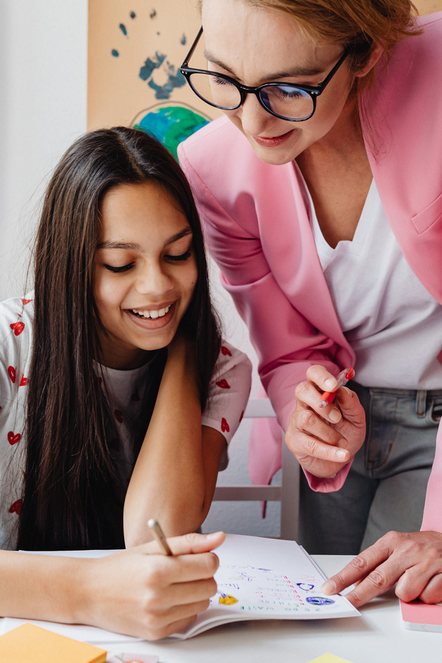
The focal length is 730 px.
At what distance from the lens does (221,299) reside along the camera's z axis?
175cm

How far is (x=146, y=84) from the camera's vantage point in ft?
5.54

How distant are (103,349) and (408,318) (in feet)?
1.60

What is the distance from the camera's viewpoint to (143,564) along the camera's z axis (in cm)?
70

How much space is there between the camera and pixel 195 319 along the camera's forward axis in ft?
3.92

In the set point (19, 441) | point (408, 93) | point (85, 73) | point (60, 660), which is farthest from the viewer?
point (85, 73)

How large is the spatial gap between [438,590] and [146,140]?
75 centimetres

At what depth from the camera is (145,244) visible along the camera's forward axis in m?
1.05

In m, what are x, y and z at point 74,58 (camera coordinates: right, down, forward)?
(-0.35, -0.64, 1.70)

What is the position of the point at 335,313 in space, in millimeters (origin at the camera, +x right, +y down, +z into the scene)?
(176, -27, 1118)

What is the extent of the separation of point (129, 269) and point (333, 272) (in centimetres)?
30

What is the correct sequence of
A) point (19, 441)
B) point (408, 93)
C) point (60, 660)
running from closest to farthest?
point (60, 660) → point (408, 93) → point (19, 441)

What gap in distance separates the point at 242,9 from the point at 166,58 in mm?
967

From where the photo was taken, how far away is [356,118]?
101 centimetres

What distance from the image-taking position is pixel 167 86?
169 cm

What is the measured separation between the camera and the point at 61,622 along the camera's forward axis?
70cm

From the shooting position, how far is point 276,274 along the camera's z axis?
1.15m

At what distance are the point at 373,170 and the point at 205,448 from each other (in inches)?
18.7

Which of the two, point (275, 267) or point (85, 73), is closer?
point (275, 267)

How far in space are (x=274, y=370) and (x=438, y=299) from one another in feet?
0.99

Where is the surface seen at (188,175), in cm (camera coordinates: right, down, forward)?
(-5, -25, 117)

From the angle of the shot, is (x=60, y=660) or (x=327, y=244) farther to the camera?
(x=327, y=244)
